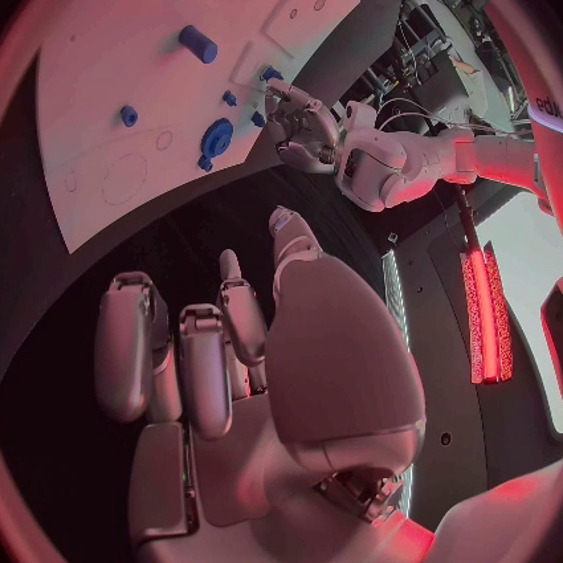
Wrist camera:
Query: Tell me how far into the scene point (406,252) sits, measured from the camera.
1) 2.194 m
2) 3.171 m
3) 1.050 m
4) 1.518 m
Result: 1
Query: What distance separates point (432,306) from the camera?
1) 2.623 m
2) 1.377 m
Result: 2
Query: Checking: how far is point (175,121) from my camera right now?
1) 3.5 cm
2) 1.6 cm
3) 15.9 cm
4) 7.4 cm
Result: 3
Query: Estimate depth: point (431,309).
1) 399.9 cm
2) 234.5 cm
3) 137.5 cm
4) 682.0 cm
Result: 3
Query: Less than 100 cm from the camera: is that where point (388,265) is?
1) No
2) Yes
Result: 1
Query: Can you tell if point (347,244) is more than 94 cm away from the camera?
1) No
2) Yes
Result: 2
